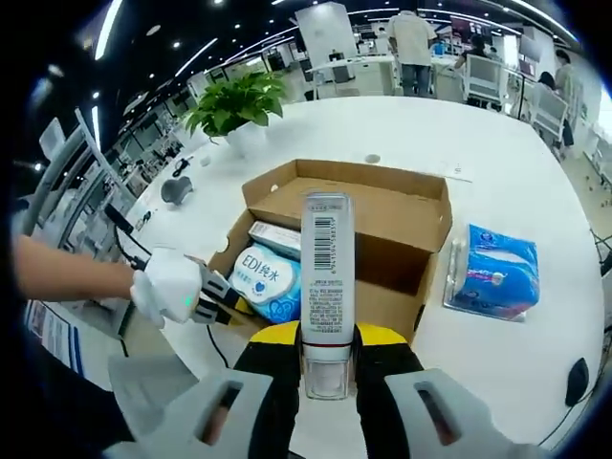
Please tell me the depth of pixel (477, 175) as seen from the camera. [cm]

34.6cm, roughly.

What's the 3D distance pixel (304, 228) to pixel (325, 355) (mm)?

About 68mm apart.

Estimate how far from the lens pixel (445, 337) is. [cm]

About 20.4cm from the camera.

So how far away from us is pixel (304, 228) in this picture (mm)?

101mm or so.

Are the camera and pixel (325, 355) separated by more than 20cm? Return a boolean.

false

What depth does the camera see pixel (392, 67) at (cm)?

I'd estimate 208.2cm.

